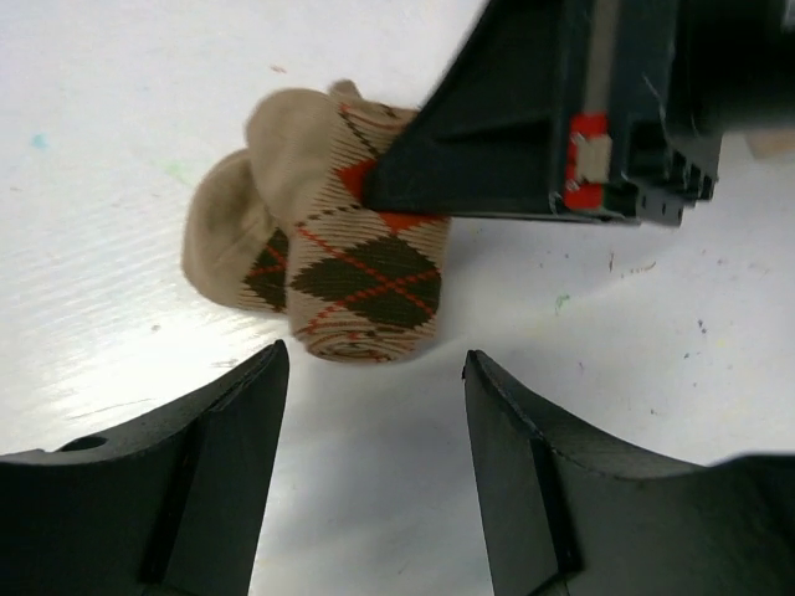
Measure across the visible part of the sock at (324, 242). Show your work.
Real span ≈ 8.4 cm
Opposite edges: (289, 319), (388, 107)
Span in pixels = √((388 − 289)² + (319 − 107)²) = 234 px
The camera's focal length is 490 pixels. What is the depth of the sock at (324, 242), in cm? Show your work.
Depth = focal length × real span ÷ span in pixels = 490 × 8.4 ÷ 234 = 17.6 cm
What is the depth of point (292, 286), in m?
0.173
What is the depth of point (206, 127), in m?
0.209
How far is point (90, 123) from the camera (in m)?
0.203
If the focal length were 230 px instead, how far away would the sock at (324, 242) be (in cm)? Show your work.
Depth = focal length × real span ÷ span in pixels = 230 × 8.4 ÷ 234 = 8.3 cm
